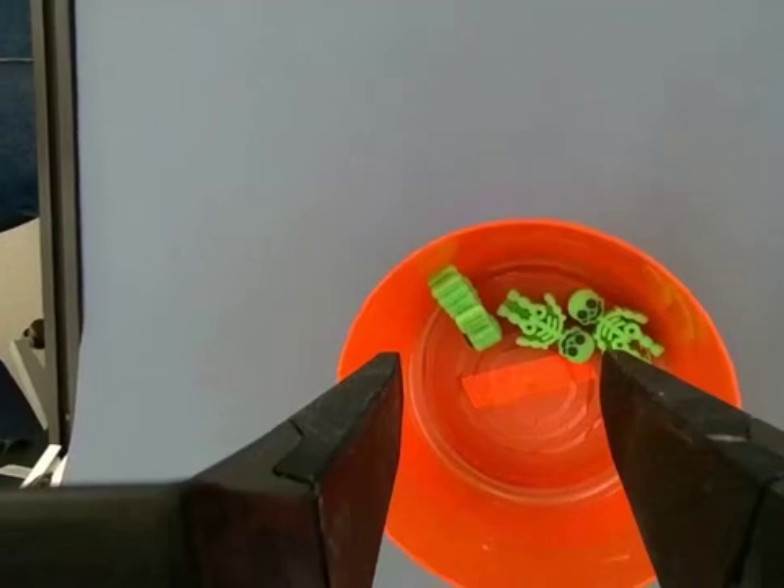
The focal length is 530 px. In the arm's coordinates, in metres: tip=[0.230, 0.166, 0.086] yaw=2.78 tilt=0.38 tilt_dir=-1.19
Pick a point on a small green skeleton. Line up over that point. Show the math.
Small green skeleton: pixel (539, 319)
Going straight down, the gripper lands at: (540, 328)
Offset right in the image ≈ 0.000 m
Offset up in the image ≈ 0.003 m
Image right, in the arm's axes = (cos(yaw), sin(yaw)) = (cos(2.78), sin(2.78)) = (-0.935, 0.354)
Image up, in the arm's axes = (-sin(yaw), cos(yaw)) = (-0.354, -0.935)
Move = offset right × image right + offset up × image up = 0.000 × (-0.935, 0.354) + 0.003 × (-0.354, -0.935) = (-0.001, -0.003) m
Goal = tip + move = (0.230, 0.166) + (-0.001, -0.003) = (0.229, 0.163) m
Distance to move = √((-0.001)² + (-0.003)²) = 0.003 m
Lined up before moving (within 0.02 m)? 0.003 < 0.02, so yes
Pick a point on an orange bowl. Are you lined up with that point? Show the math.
Orange bowl: pixel (510, 513)
Going straight down, the gripper lands at: (540, 328)
Offset right in the image ≈ -0.010 m
Offset up in the image ≈ -0.070 m
Image right, in the arm's axes = (cos(yaw), sin(yaw)) = (cos(2.78), sin(2.78)) = (-0.935, 0.354)
Image up, in the arm's axes = (-sin(yaw), cos(yaw)) = (-0.354, -0.935)
Move = offset right × image right + offset up × image up = -0.010 × (-0.935, 0.354) + (-0.070) × (-0.354, -0.935) = (0.034, 0.062) m
Goal = tip + move = (0.230, 0.166) + (0.034, 0.062) = (0.264, 0.228) m
Distance to move = √(0.034² + 0.062²) = 0.071 m
Lined up (within 0.02 m)? 0.071 ≥ 0.02, so no
